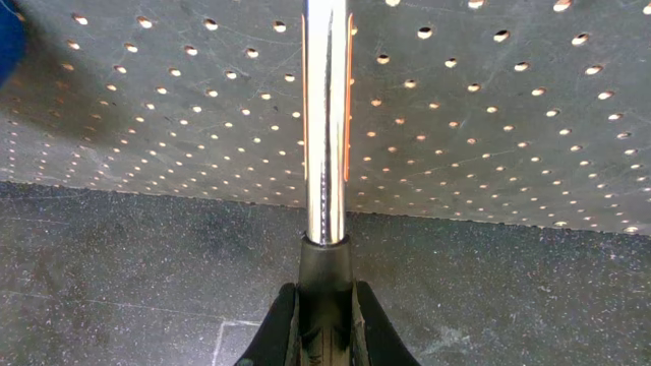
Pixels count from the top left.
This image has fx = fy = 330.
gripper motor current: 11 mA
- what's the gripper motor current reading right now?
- the gripper motor current reads 11 mA.
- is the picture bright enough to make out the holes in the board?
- yes, there's enough light to see the holes clearly.
- Need depth of the spot at x=595, y=300 from the camera. Report lengths in inches. Use a full sentence.
- The estimated depth of the spot at x=595, y=300 from the camera is 10.1 in.
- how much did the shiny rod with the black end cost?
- can't tell from the photo
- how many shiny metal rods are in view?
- there's one shiny metal rod.
